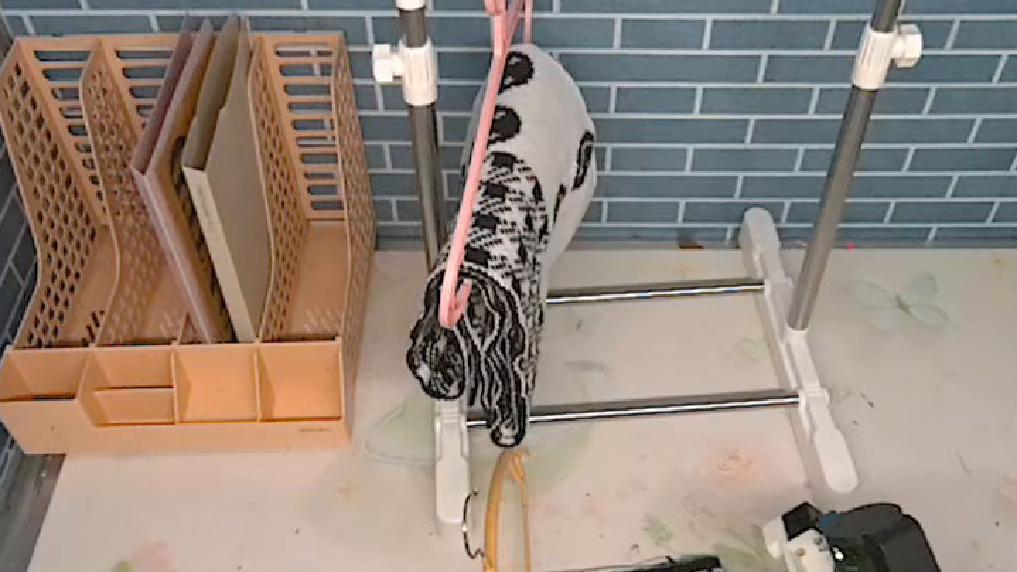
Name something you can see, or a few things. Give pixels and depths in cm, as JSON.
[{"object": "beige folder", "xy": [229, 196], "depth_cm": 89.2}, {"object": "purple folder", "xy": [183, 61], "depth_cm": 95.9}, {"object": "white and steel clothes rack", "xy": [410, 74], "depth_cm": 79.8}]
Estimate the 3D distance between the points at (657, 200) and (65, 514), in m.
0.717
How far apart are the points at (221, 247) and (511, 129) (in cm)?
28.3
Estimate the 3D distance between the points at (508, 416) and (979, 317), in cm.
60.1
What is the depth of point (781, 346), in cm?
110.1
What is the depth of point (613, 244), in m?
1.269
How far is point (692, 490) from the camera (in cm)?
102.7
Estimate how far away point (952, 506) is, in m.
1.029
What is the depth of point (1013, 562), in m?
0.987
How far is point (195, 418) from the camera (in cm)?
104.0
